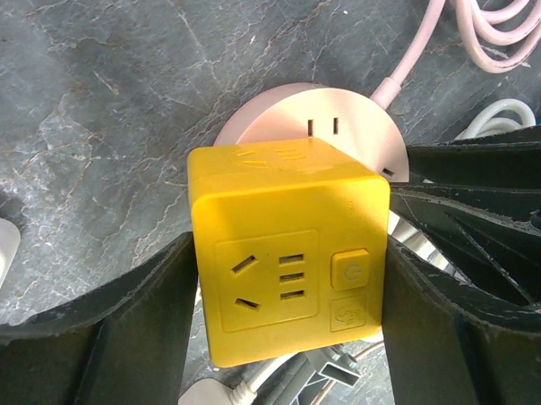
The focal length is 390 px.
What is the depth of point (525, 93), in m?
0.259
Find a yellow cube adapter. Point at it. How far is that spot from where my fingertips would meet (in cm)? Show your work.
Where the fingertips would meet: at (286, 240), depth ≈ 14.9 cm
Yellow cube adapter: at (289, 201), depth ≈ 10.8 cm
Ahead = object depth − fingertip depth = 10.8 − 14.9 = -4.1 cm
Right of the fingertips ≈ 0.1 cm
Down from the fingertips ≈ -1.6 cm
Distance = √(ahead² + right² + down²) = √((-4.1)² + 0.1² + (-1.6)²) = 4.4 cm
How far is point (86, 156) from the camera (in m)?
0.165
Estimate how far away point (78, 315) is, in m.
0.074
